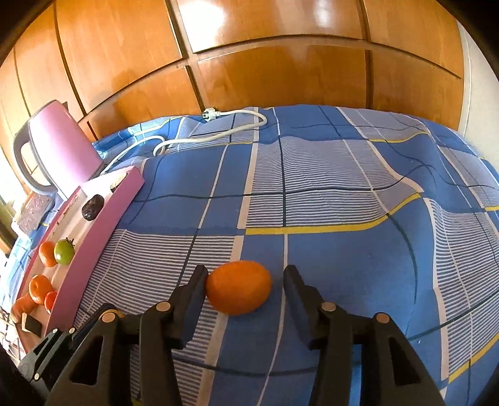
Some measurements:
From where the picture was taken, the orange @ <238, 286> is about ten centimetres away.
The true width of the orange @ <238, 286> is four centimetres.
